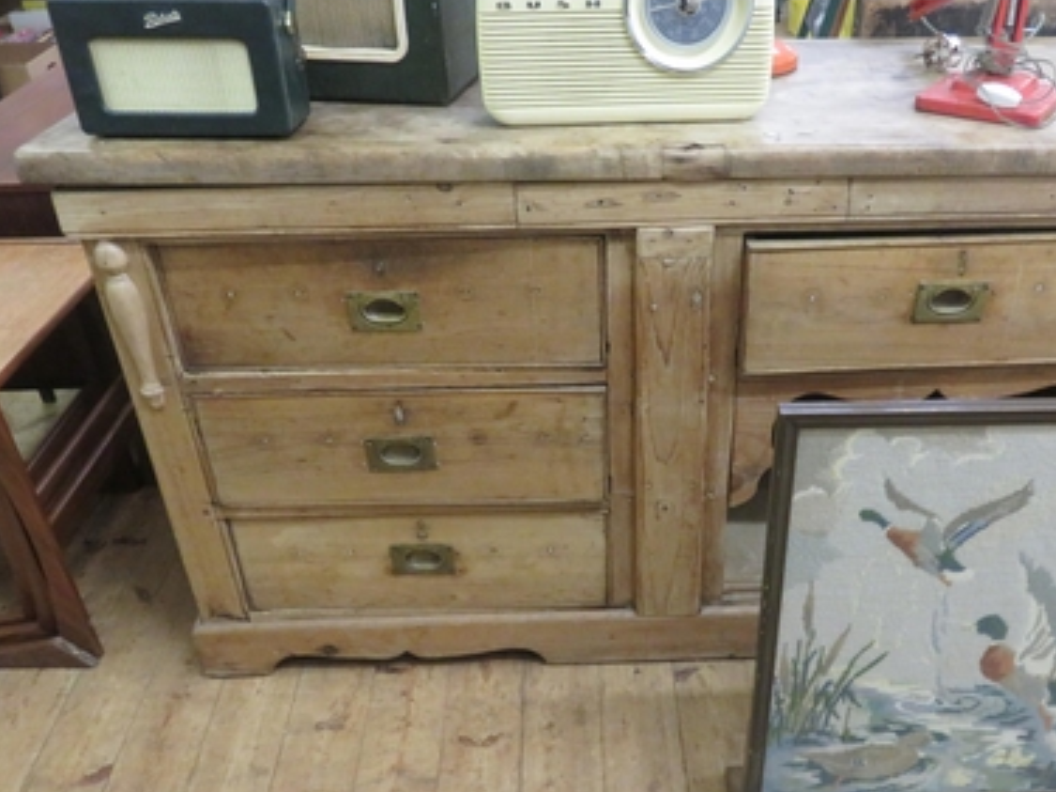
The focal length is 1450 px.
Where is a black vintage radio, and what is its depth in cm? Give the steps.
Pixel: (181, 66)
Edges: (60, 54), (305, 77)
Apparent size = √((305 - 60)² + (77 - 54)²) = 246 px
Actual size ≈ 25.9 cm
Distance = focal length · actual size / apparent size = 1450 · 25.9 / 246 = 152.7 cm
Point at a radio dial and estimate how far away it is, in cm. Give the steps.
Pixel: (688, 29)
Edges: (629, 32), (747, 26)
Apparent size = √((747 - 629)² + (32 - 26)²) = 118 px
Actual size ≈ 12.5 cm
Distance = focal length · actual size / apparent size = 1450 · 12.5 / 118 = 153.6 cm
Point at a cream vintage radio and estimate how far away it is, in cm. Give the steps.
Pixel: (623, 57)
Edges: (480, 60), (772, 57)
Apparent size = √((772 - 480)² + (60 - 57)²) = 292 px
Actual size ≈ 31.4 cm
Distance = focal length · actual size / apparent size = 1450 · 31.4 / 292 = 155.9 cm
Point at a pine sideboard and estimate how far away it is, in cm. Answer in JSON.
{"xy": [615, 333], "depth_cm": 168.9}
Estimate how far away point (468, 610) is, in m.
1.936
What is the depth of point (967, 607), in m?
1.496
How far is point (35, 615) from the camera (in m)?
1.982
